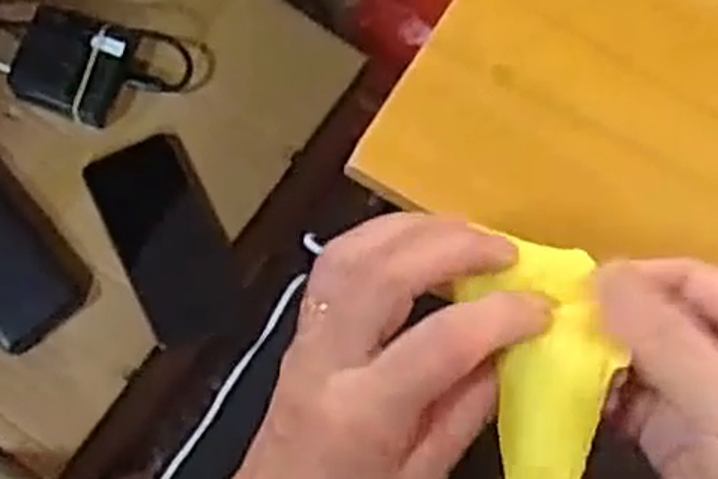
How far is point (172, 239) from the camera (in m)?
0.767
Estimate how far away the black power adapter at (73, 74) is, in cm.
77.4
